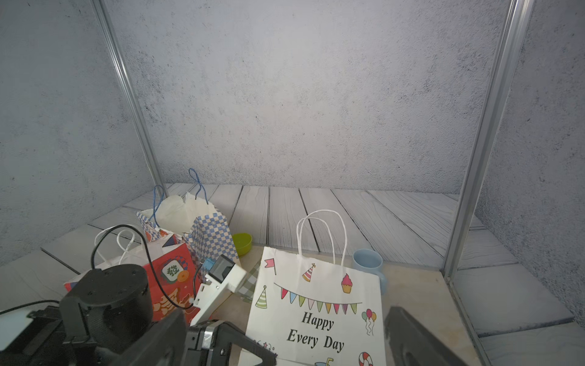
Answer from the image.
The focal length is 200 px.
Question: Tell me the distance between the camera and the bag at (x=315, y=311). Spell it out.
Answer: twenty-seven centimetres

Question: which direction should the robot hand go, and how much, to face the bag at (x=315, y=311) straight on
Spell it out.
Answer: three centimetres right, sixteen centimetres down

